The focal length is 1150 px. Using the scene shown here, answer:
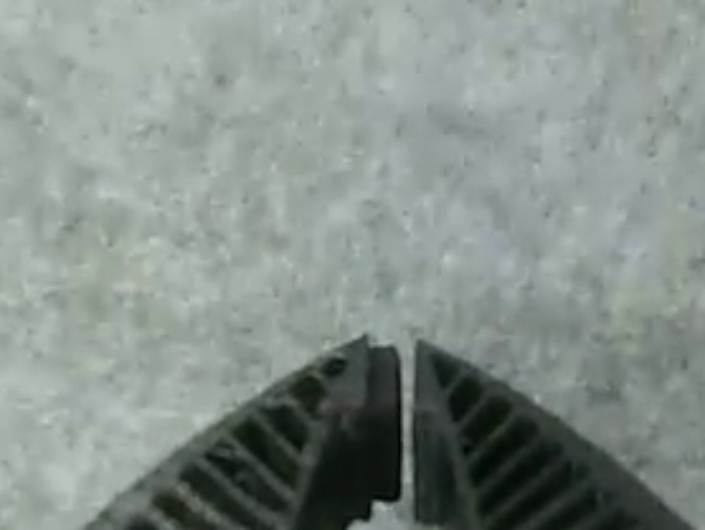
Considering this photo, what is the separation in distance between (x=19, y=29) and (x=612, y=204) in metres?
0.073

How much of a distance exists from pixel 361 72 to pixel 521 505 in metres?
0.056

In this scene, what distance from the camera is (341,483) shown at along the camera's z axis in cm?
11.6

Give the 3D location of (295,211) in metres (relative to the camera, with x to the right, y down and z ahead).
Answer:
(-0.007, -0.006, 0.136)

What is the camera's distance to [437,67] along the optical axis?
135 millimetres

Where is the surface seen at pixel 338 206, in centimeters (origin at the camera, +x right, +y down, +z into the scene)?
(-0.2, -0.7, 13.6)

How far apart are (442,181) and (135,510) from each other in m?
0.053

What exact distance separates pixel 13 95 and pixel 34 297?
0.024 metres

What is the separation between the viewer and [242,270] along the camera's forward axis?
5.38 inches

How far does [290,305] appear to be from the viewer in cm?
13.6

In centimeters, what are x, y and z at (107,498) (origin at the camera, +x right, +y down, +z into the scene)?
(-2.8, 2.7, 13.8)

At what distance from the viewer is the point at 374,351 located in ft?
0.418

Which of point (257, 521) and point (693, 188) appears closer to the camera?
point (257, 521)

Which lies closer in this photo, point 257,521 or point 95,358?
point 257,521

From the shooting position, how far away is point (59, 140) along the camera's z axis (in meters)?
0.139

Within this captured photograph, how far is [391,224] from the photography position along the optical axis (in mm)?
135

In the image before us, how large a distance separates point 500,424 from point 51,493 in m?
0.055

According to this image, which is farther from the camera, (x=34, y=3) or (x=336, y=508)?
(x=34, y=3)

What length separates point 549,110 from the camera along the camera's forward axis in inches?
5.28

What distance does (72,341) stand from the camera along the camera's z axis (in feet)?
0.453
